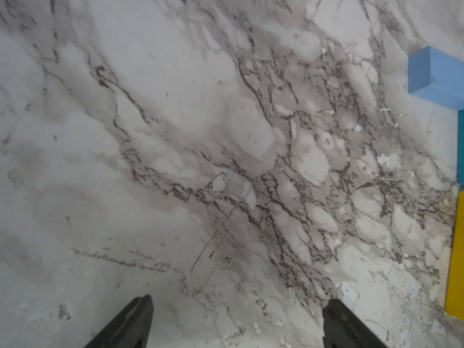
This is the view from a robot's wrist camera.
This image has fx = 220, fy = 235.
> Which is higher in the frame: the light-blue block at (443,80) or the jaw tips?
The light-blue block at (443,80).
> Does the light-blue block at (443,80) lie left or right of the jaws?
Right.
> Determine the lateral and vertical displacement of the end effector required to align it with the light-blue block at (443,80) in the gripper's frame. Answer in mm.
Right by 150 millimetres; up by 77 millimetres.
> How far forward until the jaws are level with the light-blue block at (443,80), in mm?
110 millimetres.
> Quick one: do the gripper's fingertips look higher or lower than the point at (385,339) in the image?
Higher.
